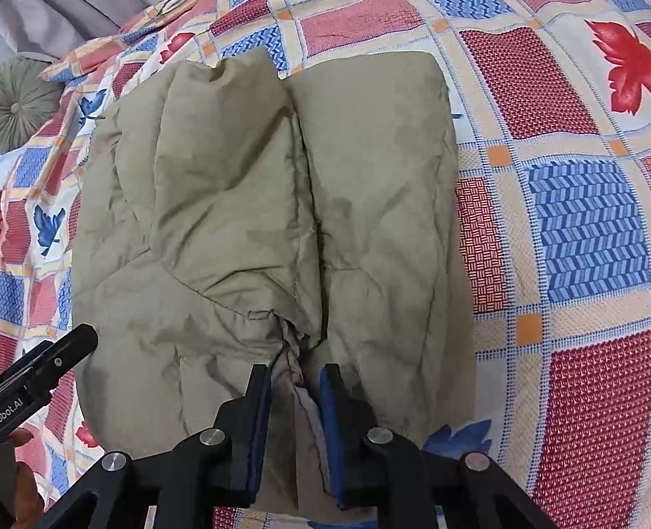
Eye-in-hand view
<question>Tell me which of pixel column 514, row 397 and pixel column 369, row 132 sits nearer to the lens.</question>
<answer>Pixel column 369, row 132</answer>
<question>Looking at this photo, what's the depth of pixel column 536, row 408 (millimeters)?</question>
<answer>152 millimeters</answer>
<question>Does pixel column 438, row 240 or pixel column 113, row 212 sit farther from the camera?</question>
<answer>Pixel column 113, row 212</answer>
